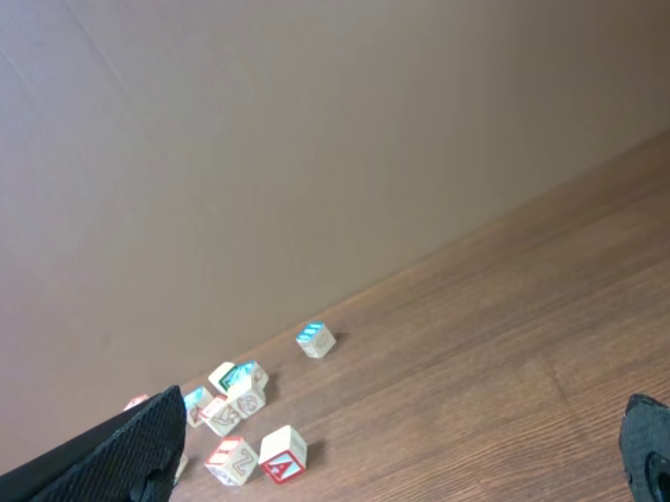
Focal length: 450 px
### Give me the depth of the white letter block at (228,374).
55.7cm.

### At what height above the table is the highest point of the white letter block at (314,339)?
2.9cm.

